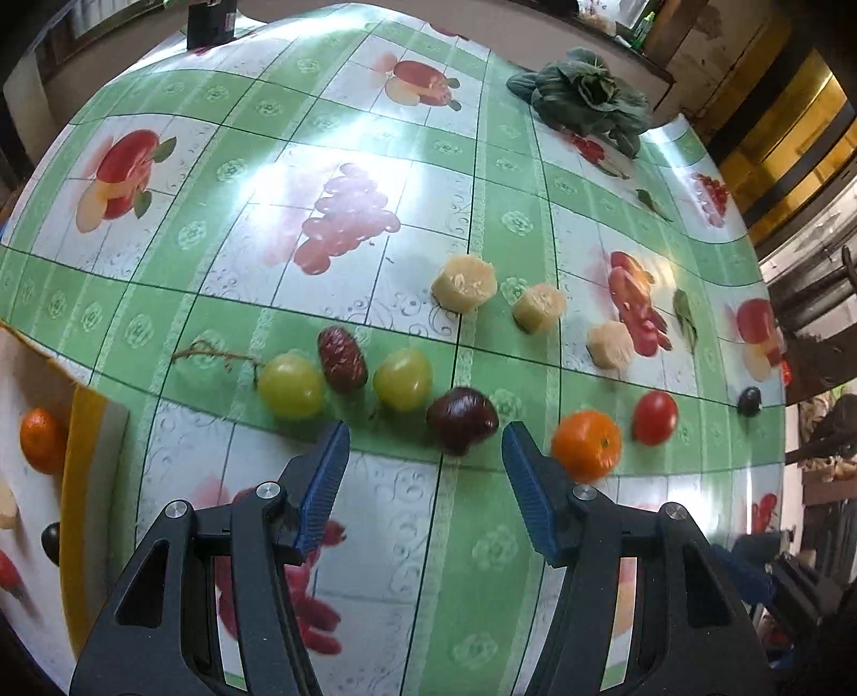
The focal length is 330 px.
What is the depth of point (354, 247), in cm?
17.3
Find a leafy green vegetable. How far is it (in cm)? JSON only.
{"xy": [586, 101], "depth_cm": 24.5}
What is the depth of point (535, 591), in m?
0.126
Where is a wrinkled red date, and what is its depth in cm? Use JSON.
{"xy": [341, 357], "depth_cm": 13.3}
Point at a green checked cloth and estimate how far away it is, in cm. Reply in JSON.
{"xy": [482, 561], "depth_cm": 12.9}
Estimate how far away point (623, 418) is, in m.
0.171
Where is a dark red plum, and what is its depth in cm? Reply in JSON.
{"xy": [461, 421], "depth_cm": 12.9}
